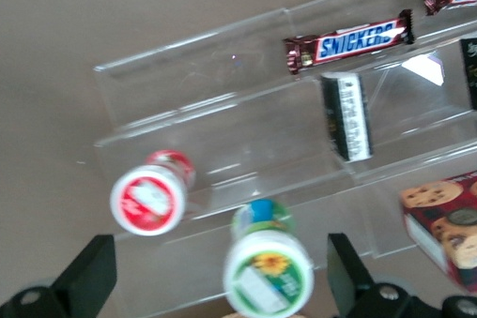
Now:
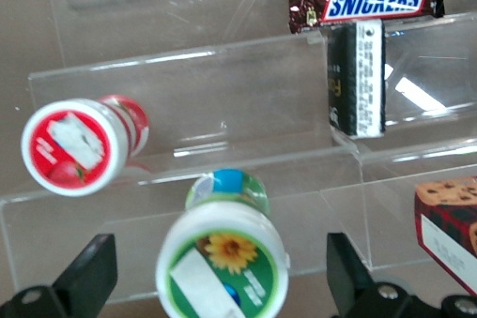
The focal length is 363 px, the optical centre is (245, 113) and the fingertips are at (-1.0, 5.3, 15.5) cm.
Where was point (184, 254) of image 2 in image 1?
[242, 269]
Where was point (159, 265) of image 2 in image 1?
[226, 277]
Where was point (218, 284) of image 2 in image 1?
[266, 285]
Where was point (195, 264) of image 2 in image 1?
[250, 274]
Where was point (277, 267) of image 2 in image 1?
[302, 270]
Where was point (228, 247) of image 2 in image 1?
[269, 261]
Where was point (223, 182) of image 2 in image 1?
[259, 212]
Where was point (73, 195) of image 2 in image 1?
[155, 234]
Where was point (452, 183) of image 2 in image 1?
[426, 187]
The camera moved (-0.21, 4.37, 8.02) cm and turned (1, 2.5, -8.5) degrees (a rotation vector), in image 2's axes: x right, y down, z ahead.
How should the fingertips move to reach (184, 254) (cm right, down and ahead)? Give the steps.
In image 1: (242, 269)
Lens distortion: small
With the camera's turn undone = (242, 269) rotated by (-1, -2.5, 8.5) degrees = (202, 274)
Disparity in y = 274 - 254 = 20 px
Pixels from centre = 274 - 113 = 161 px
Depth = (focal length * move down - pixels from centre * move ahead) / disparity = (363 * 4.37 - 161 * 8.02) / 20 = (1586.31 - 1291.22) / 20 = 295.09 / 20 = 14.8 cm
Right of the camera = (x - centre x) * depth / focal length = (184 - 245) * 14.8 / 363 = -2.5 cm
Down from the camera = (y - centre y) * depth / focal length = (254 - 113) * 14.8 / 363 = 5.7 cm
From the fingertips = (right, down, depth) - fingertips = (-2.5, 5.7, 14.8) - (-1.0, 5.3, 15.5) = (-1.5, 0.4, -0.7) cm
Between the fingers? yes
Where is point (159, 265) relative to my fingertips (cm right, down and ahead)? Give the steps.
In image 1: (226, 277)
Lens distortion: small
With the camera's turn undone = (226, 277) rotated by (-1, -2.5, 8.5) degrees = (185, 280)
Disparity in x = 185 - 159 = 26 px
Pixels from centre = 185 - 245 = -60 px
Depth = (focal length * move right - pixels from centre * move ahead) / disparity = (363 * (-0.21) - (-60) * 8.02) / 26 = (-76.23 - (-481.2)) / 26 = 404.97 / 26 = 15.6 cm
Right of the camera = (x - centre x) * depth / focal length = (159 - 245) * 15.6 / 363 = -3.7 cm
Down from the camera = (y - centre y) * depth / focal length = (265 - 113) * 15.6 / 363 = 6.5 cm
From the fingertips = (right, down, depth) - fingertips = (-3.7, 6.5, 15.6) - (-1.0, 5.3, 15.5) = (-2.7, 1.2, 0.1) cm
Between the fingers? maybe
